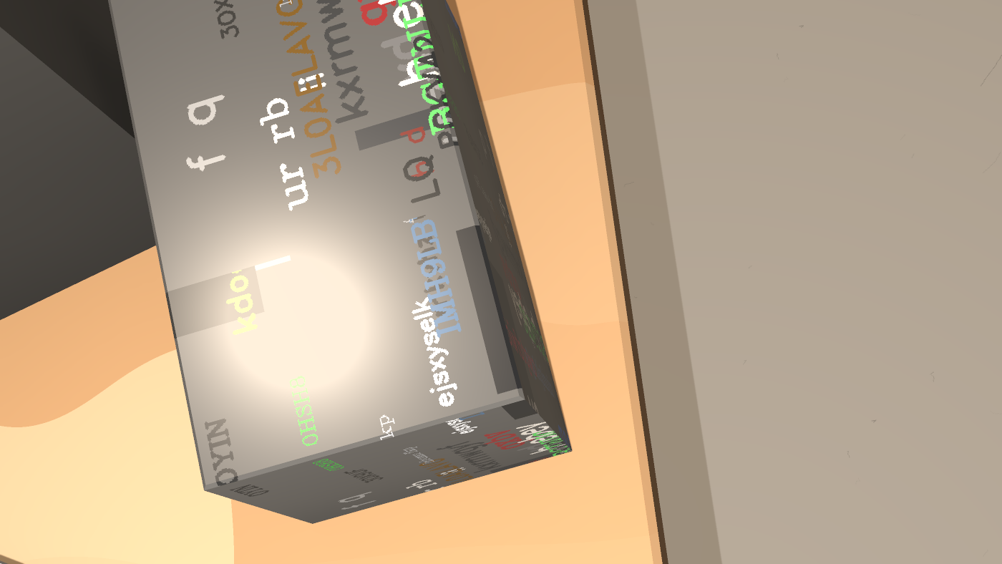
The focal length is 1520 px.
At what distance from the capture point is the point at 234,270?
0.989ft

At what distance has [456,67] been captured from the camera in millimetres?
347

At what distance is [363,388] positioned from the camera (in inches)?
11.46

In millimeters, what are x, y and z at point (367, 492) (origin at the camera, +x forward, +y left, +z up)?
(340, 30, -47)

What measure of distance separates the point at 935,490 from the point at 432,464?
0.99 m

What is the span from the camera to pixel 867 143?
1.32 meters

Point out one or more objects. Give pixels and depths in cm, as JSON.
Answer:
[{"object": "box", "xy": [333, 250], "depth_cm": 29.9}]

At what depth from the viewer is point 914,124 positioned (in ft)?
4.31

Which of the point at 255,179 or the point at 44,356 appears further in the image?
the point at 44,356

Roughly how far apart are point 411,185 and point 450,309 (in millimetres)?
27

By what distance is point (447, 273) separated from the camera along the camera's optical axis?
0.29 metres

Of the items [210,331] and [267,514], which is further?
[267,514]

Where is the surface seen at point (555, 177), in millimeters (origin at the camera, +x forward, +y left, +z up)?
(374, -14, 26)

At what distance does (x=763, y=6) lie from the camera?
1.36 m

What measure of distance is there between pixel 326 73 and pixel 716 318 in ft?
3.35

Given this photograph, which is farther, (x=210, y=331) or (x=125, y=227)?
(x=125, y=227)

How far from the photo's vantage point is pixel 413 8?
309mm

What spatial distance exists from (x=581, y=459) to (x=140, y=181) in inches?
4.79
